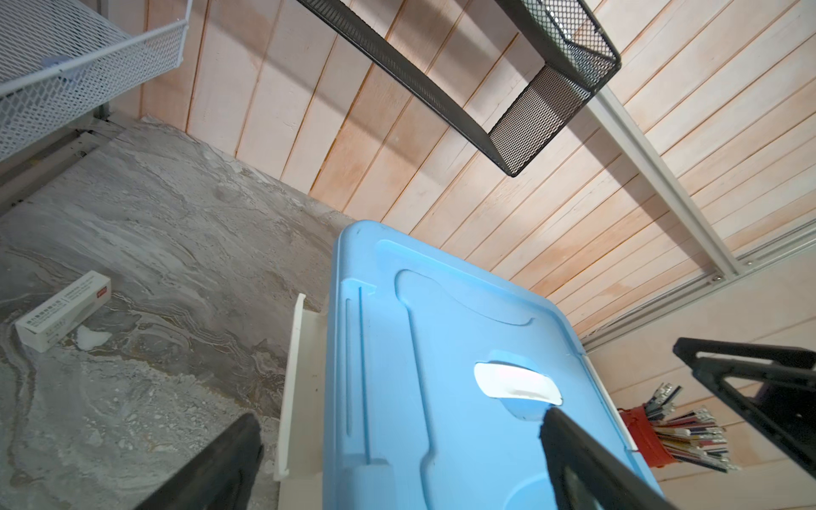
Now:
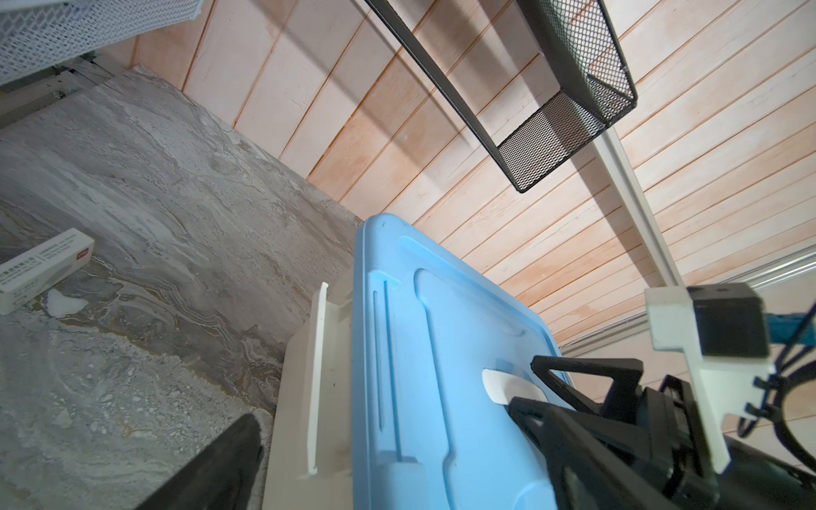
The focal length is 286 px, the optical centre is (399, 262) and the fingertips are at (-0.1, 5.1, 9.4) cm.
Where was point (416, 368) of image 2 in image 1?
[389, 370]
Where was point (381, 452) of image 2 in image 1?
[347, 456]
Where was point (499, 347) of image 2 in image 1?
[498, 339]
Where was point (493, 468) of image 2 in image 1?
[482, 465]
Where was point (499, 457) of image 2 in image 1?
[490, 453]
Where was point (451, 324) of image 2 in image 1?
[439, 322]
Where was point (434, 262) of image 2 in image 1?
[420, 261]
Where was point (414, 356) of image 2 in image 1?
[387, 358]
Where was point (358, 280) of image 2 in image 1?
[333, 289]
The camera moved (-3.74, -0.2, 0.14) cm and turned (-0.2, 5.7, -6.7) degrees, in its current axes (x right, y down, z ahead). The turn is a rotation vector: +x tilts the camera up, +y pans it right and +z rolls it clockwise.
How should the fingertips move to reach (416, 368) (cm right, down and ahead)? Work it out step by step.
Same point in image 1: (389, 370)
Lens distortion: small
Without the rotation = (389, 370) rotated by (0.2, -5.7, 6.7) degrees = (348, 366)
Shift in x = 348 - 416 = -68 px
Pixels from centre = 348 - 399 = -51 px
Depth = (focal length · move right - pixels from centre · move ahead) / shift = (286 · (-3.74) - (-51) · 0.14) / (-68) = (-1069.64 - (-7.14)) / (-68) = -1062.5 / (-68) = 15.6 cm
Right of the camera ≈ 0.9 cm
Down from the camera ≈ 5.4 cm
From the fingertips = (right, down, depth) - fingertips = (0.9, 5.4, 15.6) - (-0.1, 5.1, 9.4) = (1.0, 0.3, 6.2) cm
Is that point where the fingertips would close? no
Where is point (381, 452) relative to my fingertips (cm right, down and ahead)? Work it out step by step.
Same point in image 1: (347, 456)
Lens distortion: small
Without the rotation = (347, 456) rotated by (0.2, -5.7, 6.7) degrees = (294, 451)
Shift in x = 294 - 381 = -87 px
Pixels from centre = 294 - 399 = -105 px
Depth = (focal length · move right - pixels from centre · move ahead) / shift = (286 · (-3.74) - (-105) · 0.14) / (-87) = (-1069.64 - (-14.7)) / (-87) = -1054.94 / (-87) = 12.1 cm
Right of the camera ≈ -0.8 cm
Down from the camera ≈ 7.5 cm
From the fingertips = (right, down, depth) - fingertips = (-0.8, 7.5, 12.1) - (-0.1, 5.1, 9.4) = (-0.7, 2.4, 2.7) cm
Is that point where the fingertips would close? no
